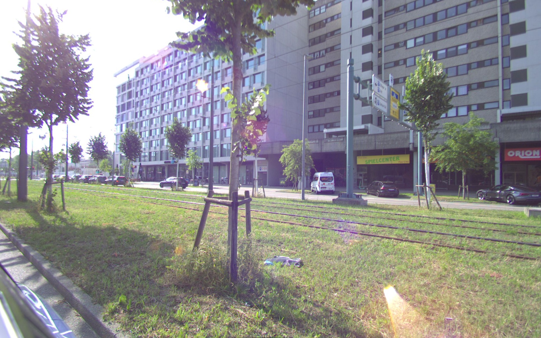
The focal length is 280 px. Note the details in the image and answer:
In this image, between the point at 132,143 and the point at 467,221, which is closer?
the point at 467,221

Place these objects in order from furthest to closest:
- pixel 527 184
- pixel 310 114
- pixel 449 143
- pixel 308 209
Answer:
pixel 310 114 → pixel 527 184 → pixel 449 143 → pixel 308 209

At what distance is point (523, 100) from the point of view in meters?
32.3

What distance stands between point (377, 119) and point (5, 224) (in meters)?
46.9

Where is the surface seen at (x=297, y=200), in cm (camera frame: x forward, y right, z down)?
(1713, 190, 190)

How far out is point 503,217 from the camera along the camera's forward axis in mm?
10085

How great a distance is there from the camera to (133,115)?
258ft

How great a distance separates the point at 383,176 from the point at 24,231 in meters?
44.3

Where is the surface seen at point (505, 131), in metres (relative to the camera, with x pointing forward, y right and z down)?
(25.16, 21.42, -3.14)

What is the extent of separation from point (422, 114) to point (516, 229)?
629 cm

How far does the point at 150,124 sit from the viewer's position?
7268 cm

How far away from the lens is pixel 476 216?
10.1 meters

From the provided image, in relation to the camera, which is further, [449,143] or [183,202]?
[449,143]

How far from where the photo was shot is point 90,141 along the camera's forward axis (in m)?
38.5

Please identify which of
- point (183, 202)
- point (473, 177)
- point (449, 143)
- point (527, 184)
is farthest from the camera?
point (473, 177)

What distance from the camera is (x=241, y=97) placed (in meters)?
3.59

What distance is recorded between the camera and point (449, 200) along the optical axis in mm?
23001

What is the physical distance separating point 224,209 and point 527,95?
38902mm

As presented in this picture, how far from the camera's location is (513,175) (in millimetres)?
37829

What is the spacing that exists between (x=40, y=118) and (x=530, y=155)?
3522 centimetres

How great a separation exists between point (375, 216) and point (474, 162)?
17.7 meters

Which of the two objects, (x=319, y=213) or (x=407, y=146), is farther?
(x=407, y=146)

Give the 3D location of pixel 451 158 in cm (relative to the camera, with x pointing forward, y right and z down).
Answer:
(2280, 1500, -79)
